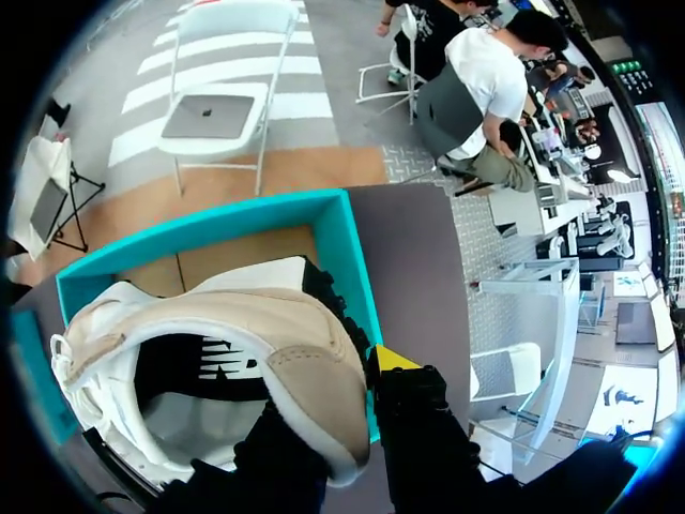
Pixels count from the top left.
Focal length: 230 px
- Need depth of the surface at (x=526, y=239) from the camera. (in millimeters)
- 2120 millimeters
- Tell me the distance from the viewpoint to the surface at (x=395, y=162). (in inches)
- 53.1 inches
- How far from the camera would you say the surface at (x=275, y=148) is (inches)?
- 41.3 inches
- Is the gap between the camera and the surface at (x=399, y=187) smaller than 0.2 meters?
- nope
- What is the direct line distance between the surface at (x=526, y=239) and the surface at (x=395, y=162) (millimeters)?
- 1941 millimeters
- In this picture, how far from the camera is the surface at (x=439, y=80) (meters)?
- 0.691 meters
